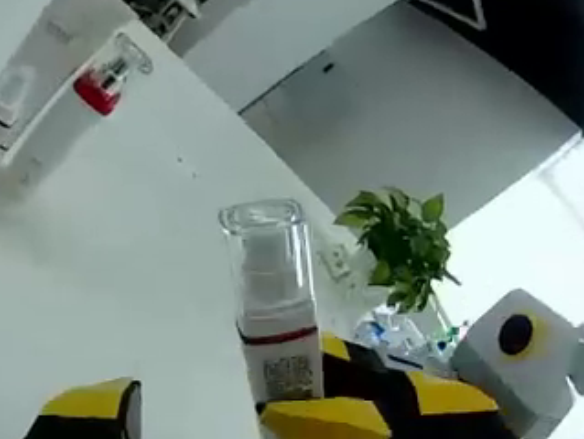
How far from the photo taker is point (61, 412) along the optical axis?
0.242ft

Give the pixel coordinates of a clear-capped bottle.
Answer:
[273,321]

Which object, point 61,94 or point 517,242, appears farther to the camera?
point 517,242

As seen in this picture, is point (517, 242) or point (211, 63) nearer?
point (517, 242)

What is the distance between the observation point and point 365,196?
115.8 cm

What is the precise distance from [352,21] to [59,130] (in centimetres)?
291.7

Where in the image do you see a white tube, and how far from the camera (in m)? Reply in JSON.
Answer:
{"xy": [19, 99], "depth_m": 0.200}

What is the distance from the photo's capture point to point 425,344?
115.6 cm

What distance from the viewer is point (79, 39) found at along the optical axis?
21.9 cm

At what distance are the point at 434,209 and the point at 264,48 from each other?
2.101 m

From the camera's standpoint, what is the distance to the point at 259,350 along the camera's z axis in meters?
0.127

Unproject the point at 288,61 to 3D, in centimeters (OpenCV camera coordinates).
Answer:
(-1.6, -121.7, 280.9)

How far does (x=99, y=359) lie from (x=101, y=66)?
22.7 cm

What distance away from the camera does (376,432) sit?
0.125m

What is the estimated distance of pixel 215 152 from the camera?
819 millimetres

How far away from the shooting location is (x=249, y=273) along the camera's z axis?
12.1 cm

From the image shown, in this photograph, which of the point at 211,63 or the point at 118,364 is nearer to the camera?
the point at 118,364

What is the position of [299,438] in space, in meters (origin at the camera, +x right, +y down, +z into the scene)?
(0.004, 0.081, 0.126)
